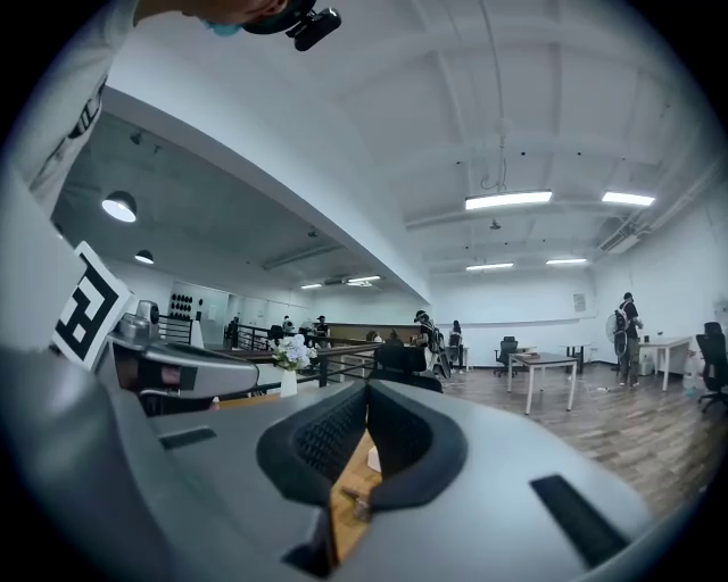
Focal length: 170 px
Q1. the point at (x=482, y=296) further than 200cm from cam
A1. Yes.

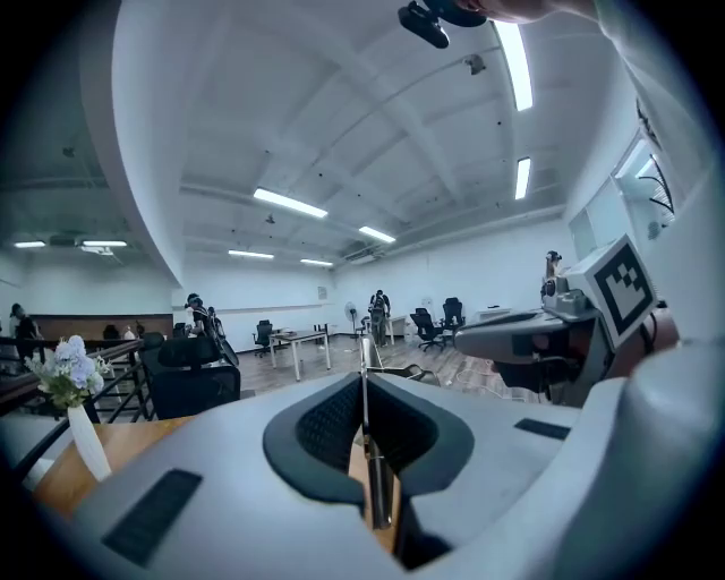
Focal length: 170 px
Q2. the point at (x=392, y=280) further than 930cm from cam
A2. No.

